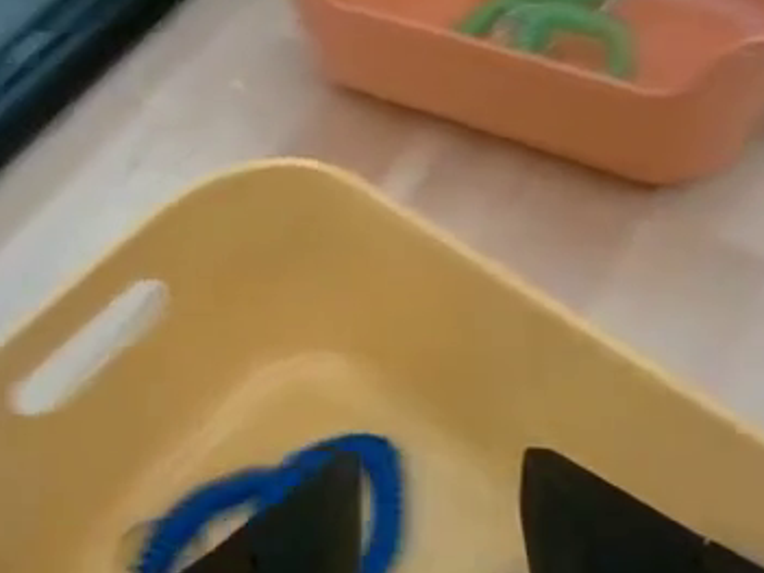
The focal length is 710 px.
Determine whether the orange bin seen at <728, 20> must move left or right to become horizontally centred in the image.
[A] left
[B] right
A
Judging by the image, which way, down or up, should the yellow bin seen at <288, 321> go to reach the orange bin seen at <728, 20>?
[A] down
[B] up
B
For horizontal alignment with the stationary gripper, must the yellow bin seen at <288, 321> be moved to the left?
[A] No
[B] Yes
A
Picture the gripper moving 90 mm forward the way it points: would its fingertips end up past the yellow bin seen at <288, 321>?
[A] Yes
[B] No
B
